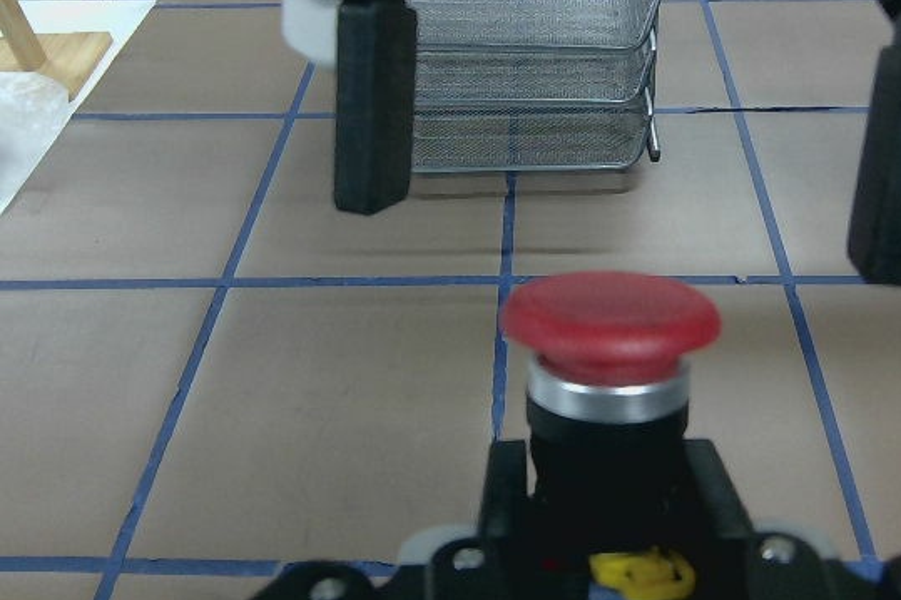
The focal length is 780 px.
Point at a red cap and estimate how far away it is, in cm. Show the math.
Position in the image: (604, 328)
Opposite edges: (502, 328), (719, 328)
Apparent span = 719 - 502 = 217 px
Real span ≈ 3.7 cm
Distance = focal length * real span / apparent span = 780 * 3.7 / 217 = 13.3 cm
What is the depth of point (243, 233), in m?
0.705
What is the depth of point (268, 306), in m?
0.643
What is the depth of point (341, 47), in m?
0.136
